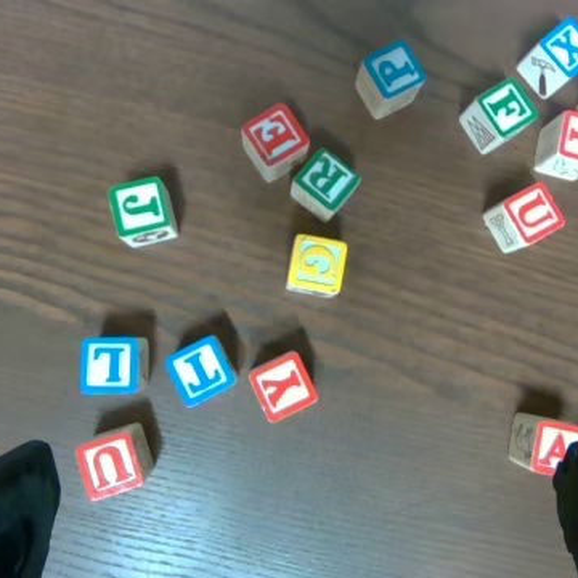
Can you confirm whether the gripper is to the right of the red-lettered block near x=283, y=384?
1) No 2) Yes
2
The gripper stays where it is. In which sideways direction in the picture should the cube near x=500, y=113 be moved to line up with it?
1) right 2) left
2
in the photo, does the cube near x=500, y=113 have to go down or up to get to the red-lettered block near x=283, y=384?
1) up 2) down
2
